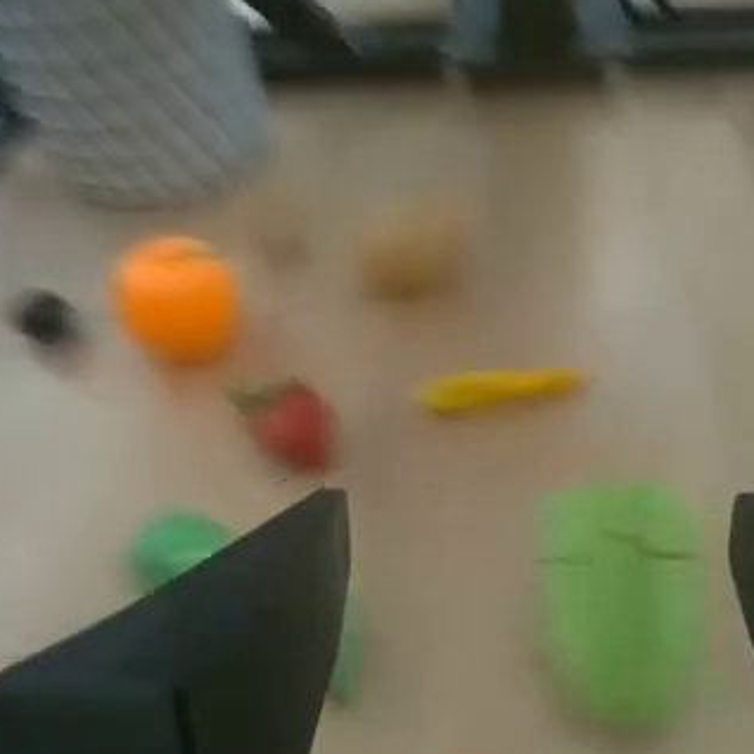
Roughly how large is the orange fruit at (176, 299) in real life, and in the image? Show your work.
True size ≈ 5.4 cm
Edge pixels: (176, 238), (176, 361)
Apparent size = 361 - 238 = 123 px
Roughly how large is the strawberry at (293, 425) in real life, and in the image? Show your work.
True size ≈ 3.6 cm
Edge pixels: (272, 388), (317, 468)
Apparent size = √((317 - 272)² + (468 - 388)²) = 92 px
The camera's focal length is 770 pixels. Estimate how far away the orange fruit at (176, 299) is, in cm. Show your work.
Distance = focal length × true size / apparent size = 770 × 5.4 / 123 = 33.8 cm
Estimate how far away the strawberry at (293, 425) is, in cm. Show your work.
Distance = focal length × true size / apparent size = 770 × 3.6 / 92 = 30.1 cm
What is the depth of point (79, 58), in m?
0.381
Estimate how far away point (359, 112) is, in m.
0.513
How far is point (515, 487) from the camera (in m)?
0.298
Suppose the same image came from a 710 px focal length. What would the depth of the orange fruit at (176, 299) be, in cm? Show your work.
Distance = focal length × true size / apparent size = 710 × 5.4 / 123 = 31.2 cm
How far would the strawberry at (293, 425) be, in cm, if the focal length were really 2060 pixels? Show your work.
Distance = focal length × true size / apparent size = 2060 × 3.6 / 92 = 80.6 cm
